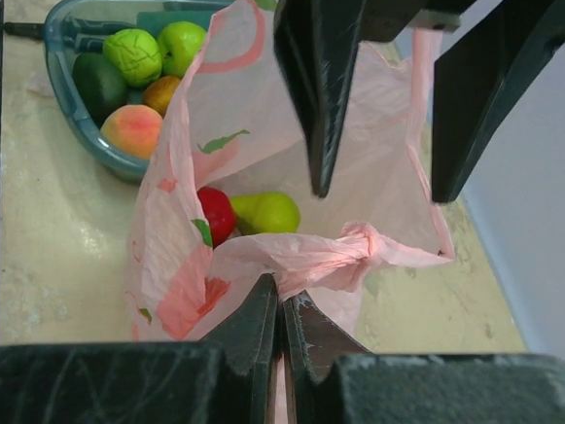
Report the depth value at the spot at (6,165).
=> 44.3 centimetres
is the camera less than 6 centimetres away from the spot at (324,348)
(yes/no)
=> no
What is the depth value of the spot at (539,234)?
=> 68.0 centimetres
